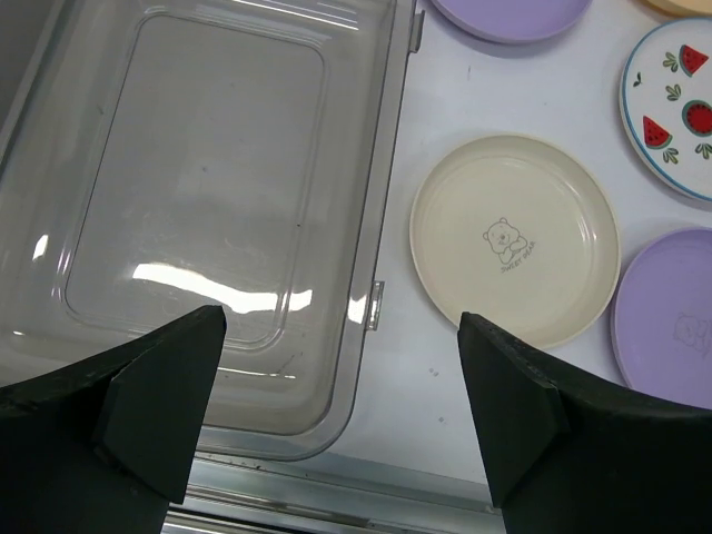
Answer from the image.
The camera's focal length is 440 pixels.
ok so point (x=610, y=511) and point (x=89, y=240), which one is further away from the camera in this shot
point (x=89, y=240)
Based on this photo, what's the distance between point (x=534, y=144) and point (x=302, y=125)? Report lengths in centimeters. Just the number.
22.1
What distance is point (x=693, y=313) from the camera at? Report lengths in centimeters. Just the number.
41.7
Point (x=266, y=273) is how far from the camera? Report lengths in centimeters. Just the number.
37.7
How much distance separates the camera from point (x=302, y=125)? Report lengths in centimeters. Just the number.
40.3
